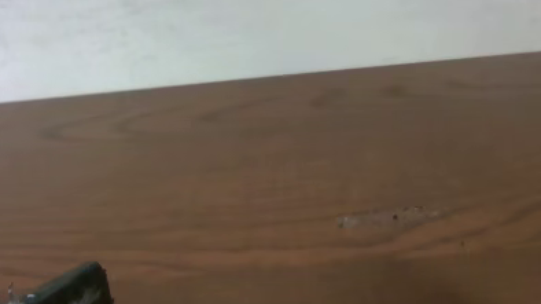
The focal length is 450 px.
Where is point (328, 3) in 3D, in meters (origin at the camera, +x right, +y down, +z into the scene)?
(0.077, -0.191, 0.566)

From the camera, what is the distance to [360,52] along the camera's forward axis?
59.8 cm

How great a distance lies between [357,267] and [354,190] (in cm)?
8.7

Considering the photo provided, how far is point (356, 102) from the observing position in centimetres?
51.9

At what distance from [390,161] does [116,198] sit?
0.843 feet

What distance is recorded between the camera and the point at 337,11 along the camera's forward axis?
1.871ft

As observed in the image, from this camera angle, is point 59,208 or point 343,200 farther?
point 59,208

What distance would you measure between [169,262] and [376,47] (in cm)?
39.7

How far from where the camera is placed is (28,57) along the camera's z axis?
25.40 inches

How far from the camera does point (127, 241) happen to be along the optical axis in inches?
14.82

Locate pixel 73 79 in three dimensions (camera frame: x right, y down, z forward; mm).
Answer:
(-273, -103, 658)

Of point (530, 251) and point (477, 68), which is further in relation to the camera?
point (477, 68)

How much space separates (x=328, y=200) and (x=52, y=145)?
0.344m

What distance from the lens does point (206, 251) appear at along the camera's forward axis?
35.1 centimetres

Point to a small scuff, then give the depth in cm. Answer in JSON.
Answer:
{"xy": [389, 218], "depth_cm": 34.7}

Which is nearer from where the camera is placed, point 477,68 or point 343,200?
point 343,200

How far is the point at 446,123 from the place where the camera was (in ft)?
1.477

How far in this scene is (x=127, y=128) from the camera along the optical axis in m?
0.548
